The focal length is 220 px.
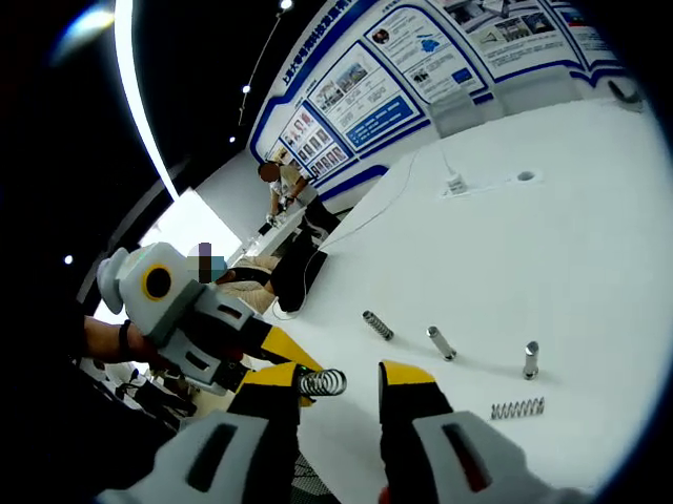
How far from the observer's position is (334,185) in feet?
11.768

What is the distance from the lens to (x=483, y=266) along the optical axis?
0.266 m

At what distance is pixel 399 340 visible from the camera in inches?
11.07

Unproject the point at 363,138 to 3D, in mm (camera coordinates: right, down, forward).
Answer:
(283, -1540, 2483)

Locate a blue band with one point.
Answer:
(304,70)

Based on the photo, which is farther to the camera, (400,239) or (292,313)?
(292,313)

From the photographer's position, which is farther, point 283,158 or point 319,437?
point 283,158

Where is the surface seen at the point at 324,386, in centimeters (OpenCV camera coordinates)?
(-0.9, 6.8, 10.5)

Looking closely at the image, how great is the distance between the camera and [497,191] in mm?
345

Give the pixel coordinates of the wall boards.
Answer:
(384,100)

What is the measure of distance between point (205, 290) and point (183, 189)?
489.2 cm

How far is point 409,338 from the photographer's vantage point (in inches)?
10.73

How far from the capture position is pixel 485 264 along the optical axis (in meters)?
0.266

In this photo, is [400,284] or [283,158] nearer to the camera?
[400,284]

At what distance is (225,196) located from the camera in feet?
13.410

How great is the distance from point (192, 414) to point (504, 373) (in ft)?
12.349

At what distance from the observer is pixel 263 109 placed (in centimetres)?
298.5

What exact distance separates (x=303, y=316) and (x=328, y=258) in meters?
0.225

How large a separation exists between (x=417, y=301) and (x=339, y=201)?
3718 millimetres
